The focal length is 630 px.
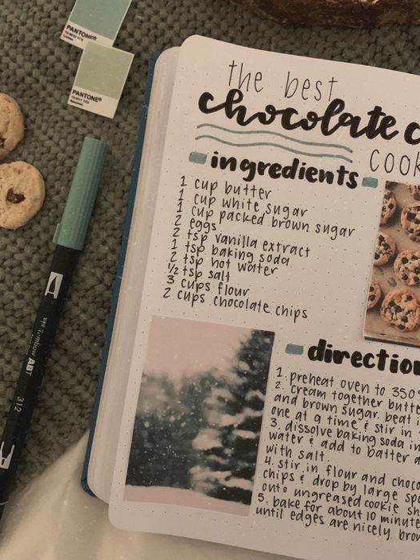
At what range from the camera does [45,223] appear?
0.42m

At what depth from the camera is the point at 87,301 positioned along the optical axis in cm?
42

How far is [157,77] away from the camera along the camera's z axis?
414mm

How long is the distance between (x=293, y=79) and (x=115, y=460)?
26cm

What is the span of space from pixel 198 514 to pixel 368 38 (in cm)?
32

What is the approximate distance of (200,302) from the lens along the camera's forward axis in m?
0.39

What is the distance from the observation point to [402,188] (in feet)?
1.27

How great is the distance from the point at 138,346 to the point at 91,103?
6.7 inches

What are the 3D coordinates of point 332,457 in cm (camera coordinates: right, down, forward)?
(8, 11, 39)

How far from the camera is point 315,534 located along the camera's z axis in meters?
0.39

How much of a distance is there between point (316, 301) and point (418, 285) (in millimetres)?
64

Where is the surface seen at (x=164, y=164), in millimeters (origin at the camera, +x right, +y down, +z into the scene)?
(-29, -73, 397)

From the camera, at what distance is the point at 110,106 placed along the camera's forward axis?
432 mm

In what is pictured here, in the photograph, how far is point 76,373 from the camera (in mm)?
417

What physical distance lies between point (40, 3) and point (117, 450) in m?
0.31

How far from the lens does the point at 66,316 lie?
420 millimetres

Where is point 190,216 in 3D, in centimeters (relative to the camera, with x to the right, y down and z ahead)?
(-1, -4, 40)

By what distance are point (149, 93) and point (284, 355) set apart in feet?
0.63
